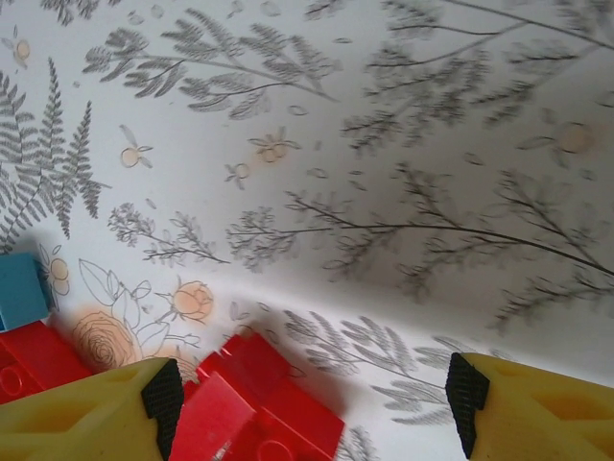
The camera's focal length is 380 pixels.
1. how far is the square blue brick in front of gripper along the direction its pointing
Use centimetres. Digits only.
7
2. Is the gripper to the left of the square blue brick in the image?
Nope.
